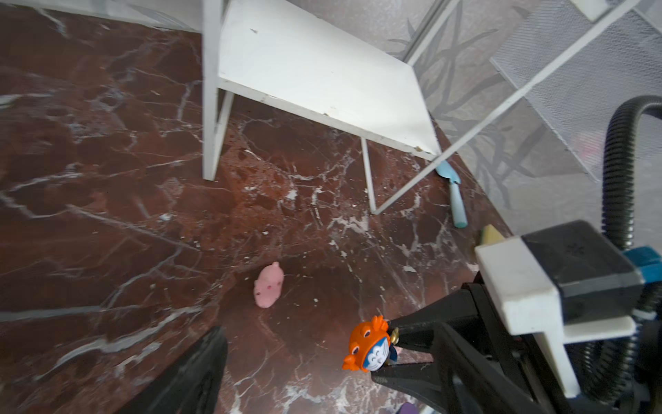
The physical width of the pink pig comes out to 0.032 m.
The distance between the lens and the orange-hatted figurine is 0.157 m.
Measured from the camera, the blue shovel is 0.518 m away.
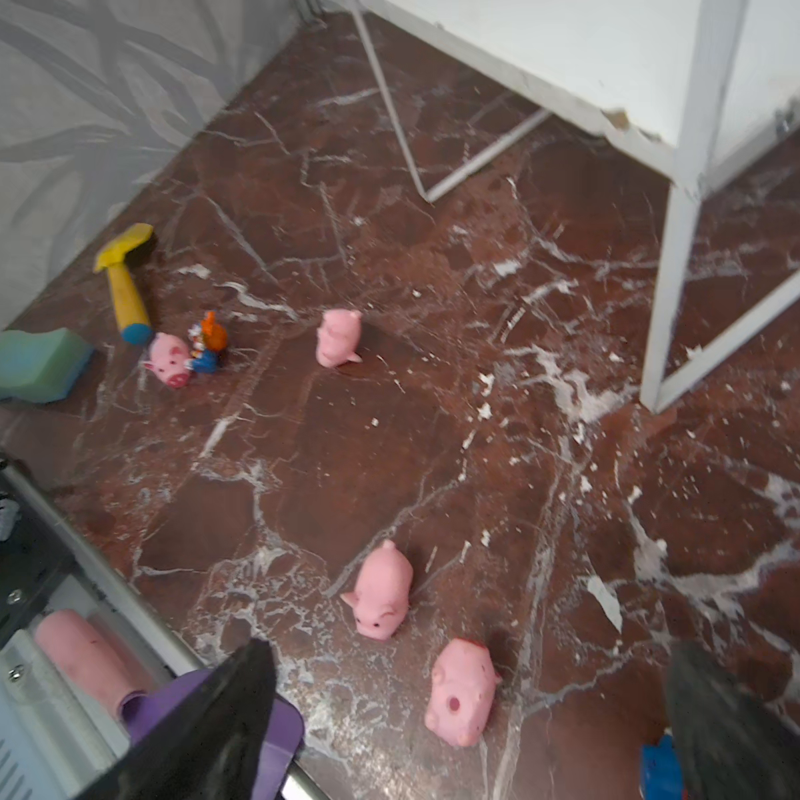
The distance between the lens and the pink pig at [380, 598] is 0.250 m.
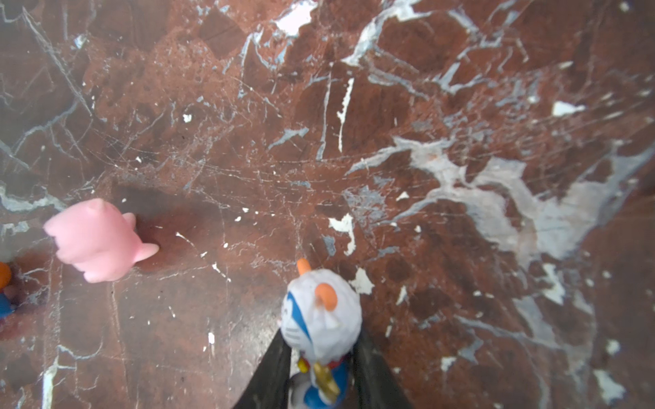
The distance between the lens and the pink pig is 0.105 m.
